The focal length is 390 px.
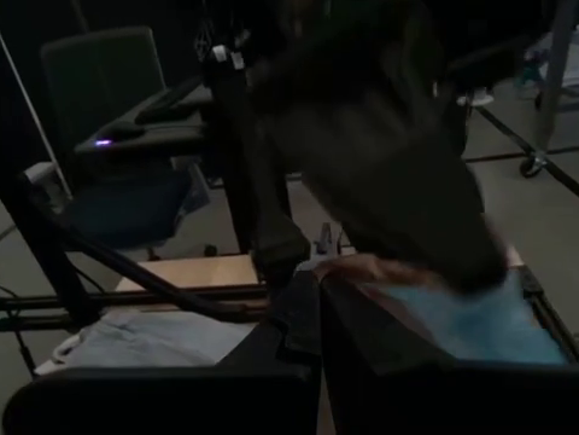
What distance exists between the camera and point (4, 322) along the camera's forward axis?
0.72 meters

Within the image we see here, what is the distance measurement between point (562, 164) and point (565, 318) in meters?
1.35

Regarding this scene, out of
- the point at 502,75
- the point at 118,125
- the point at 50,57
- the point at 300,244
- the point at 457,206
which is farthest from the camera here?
the point at 50,57

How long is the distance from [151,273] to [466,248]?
0.61 m

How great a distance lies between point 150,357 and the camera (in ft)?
1.71

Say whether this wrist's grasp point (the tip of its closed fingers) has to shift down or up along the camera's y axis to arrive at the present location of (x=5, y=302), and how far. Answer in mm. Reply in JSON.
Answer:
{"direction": "down", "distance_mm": 149}

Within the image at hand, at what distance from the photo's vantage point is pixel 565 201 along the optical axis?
2077mm

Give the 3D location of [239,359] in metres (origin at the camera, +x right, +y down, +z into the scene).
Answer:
(-0.008, 0.022, 0.060)

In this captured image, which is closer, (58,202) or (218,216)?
(58,202)

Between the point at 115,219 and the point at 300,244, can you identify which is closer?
the point at 300,244

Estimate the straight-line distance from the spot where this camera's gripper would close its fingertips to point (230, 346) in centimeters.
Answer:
44.5

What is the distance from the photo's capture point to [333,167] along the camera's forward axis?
0.10 metres

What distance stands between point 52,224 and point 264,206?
0.33m

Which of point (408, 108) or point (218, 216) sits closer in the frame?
point (408, 108)

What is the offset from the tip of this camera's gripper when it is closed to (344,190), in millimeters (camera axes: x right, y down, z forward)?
(7, -26, -8)

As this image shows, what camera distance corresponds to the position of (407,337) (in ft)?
0.22

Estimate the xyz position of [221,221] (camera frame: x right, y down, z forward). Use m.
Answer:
(-0.410, 0.026, 2.332)

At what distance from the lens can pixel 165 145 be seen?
0.96 meters

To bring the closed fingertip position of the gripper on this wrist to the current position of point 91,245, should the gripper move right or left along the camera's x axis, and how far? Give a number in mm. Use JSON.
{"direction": "left", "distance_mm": 322}

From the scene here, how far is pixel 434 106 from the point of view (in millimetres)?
99

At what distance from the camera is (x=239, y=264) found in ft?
2.54

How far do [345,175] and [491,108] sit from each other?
378.3cm

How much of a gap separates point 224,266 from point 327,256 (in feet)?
0.69

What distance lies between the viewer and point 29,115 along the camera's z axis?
2596 mm

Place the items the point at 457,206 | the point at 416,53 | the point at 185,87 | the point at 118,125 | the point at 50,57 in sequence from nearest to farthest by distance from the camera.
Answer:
1. the point at 457,206
2. the point at 416,53
3. the point at 118,125
4. the point at 185,87
5. the point at 50,57

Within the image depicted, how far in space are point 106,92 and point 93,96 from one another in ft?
0.19

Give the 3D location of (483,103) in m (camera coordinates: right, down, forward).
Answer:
(1.695, -1.000, 3.478)
